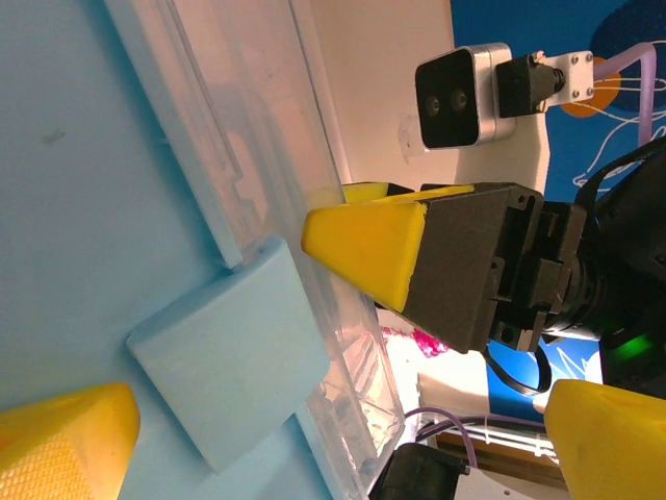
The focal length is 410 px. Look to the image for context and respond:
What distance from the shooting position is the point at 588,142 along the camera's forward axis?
466 mm

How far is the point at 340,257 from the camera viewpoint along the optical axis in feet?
0.436

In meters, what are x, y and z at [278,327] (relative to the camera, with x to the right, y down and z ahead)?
(-0.015, 0.022, 0.113)

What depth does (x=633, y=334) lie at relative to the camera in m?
0.211

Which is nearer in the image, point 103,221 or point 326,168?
point 103,221

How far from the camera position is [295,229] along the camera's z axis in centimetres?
13.4

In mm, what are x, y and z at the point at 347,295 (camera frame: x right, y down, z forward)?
(5, 18, 163)

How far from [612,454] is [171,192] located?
0.345 feet

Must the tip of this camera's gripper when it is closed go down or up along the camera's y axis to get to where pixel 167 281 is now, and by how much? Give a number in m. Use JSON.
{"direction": "up", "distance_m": 0.027}

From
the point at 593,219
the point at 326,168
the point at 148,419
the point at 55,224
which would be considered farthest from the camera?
the point at 593,219

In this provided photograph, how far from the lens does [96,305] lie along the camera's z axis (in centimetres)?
8.7

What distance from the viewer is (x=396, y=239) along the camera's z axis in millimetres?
126

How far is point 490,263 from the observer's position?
5.49 inches

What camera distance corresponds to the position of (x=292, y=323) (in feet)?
0.384

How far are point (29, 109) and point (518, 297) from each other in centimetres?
15.4

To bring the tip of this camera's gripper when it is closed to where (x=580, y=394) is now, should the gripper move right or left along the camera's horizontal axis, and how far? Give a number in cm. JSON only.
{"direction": "right", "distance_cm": 4.8}

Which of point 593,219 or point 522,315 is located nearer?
point 522,315

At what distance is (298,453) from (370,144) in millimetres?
485

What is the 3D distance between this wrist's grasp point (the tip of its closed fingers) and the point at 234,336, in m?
0.031

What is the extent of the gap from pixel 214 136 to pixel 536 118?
0.136 meters

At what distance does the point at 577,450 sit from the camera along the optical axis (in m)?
0.083

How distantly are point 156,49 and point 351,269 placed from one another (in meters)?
0.079

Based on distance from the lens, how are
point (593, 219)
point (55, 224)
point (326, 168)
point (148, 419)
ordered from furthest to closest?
point (593, 219), point (326, 168), point (148, 419), point (55, 224)

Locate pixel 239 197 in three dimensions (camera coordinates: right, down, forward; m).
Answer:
(-0.026, -0.014, 0.113)

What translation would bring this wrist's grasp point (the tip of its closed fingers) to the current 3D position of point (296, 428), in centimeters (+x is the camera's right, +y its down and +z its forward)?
(-1.5, 2.8, 4.9)
